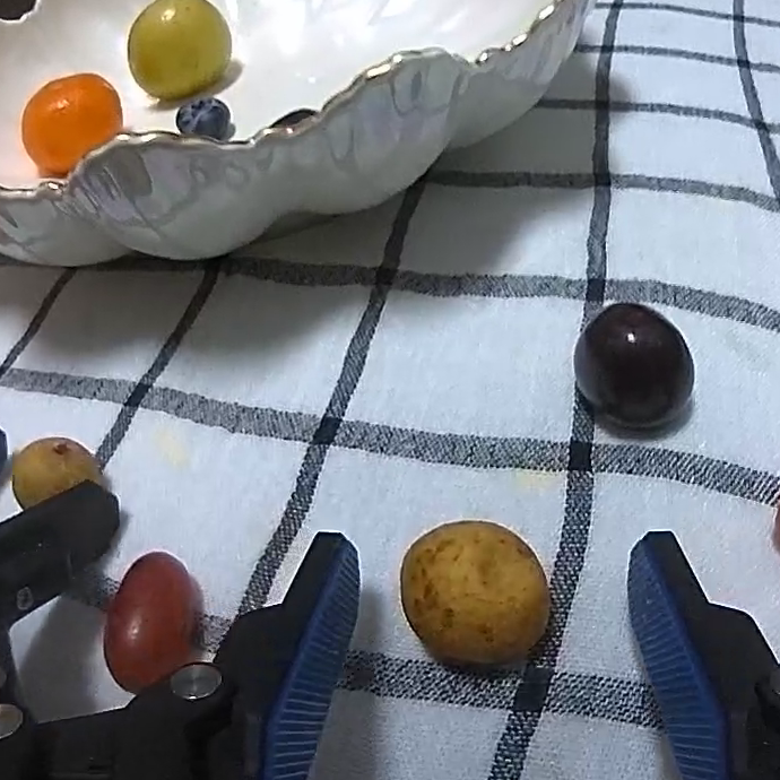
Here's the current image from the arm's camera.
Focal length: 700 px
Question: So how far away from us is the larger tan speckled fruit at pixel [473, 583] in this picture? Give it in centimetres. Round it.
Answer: It's 11 cm away.

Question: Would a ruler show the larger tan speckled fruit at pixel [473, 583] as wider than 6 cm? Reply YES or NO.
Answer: NO

